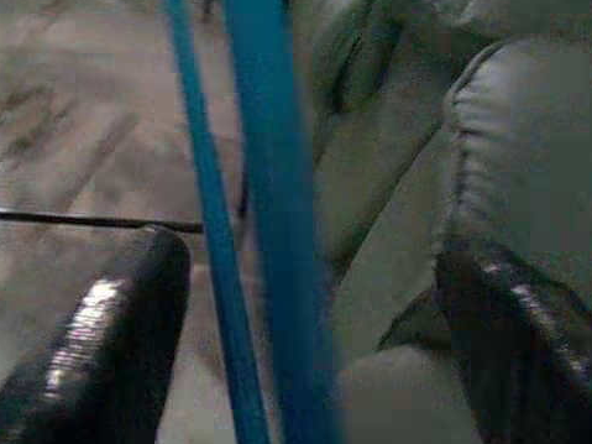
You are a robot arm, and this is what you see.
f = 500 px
Let me know how far beyond pixel (551, 5) pixel (375, 186) sits along the viewing direction.
Answer:
20.7 cm
How far off is pixel (375, 186) from pixel (551, 5)?
Answer:
26.2 cm
Estimate depth: pixel (465, 40).
Answer:
43.4 cm
Please report the distance between the lens and pixel (17, 38).
Answer:
99.0 cm
Given pixel (108, 130) and pixel (110, 349), return the one farther from the camera.
Answer:
Pixel (108, 130)
For the log: distance between pixel (465, 40) and pixel (108, 130)?
Answer:
69.8 cm
